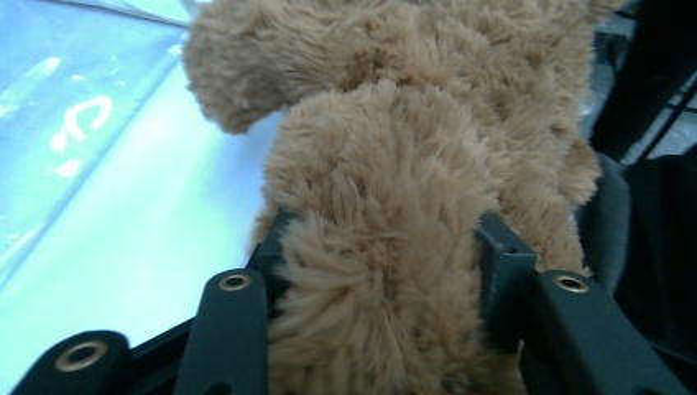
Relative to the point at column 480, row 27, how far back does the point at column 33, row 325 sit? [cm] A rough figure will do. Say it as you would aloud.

Five centimetres

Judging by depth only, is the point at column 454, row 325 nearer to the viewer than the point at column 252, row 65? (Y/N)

Y

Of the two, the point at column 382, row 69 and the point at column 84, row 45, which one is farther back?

The point at column 84, row 45

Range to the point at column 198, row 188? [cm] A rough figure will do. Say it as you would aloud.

Twenty-one centimetres

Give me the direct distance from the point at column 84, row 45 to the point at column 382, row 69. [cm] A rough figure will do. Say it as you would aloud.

Twenty-eight centimetres

